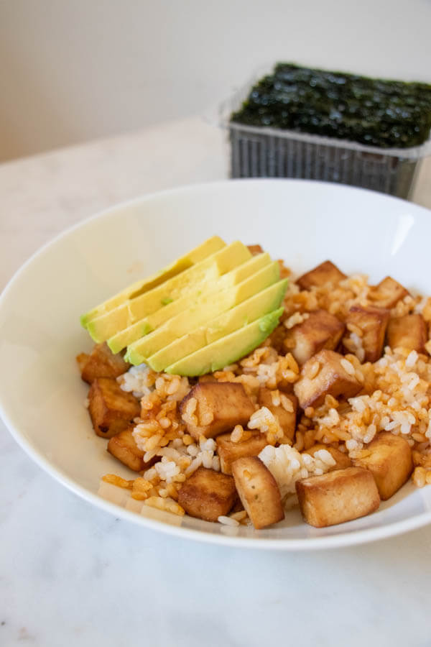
- For this image, is the camera closer to the browned tofu cube at column 337, row 497 or not, when compared with the sliced avocado at column 167, row 291?
- Yep.
- Which of these is closer to the viewer: the spot at column 261, row 206 or the spot at column 343, row 446? Answer in a sentence.
- The spot at column 343, row 446 is in front.
- Please report the distance between the lens and the spot at column 11, row 373. Answer in a sentence.
- That's 354 mm.
- Depth reading at the spot at column 87, row 269? Tell me briefly.
- 418 mm or so.
- From the browned tofu cube at column 337, row 497, how far is the sliced avocado at column 167, row 291? Tell me briefly.
- Roughly 121 mm in a straight line.
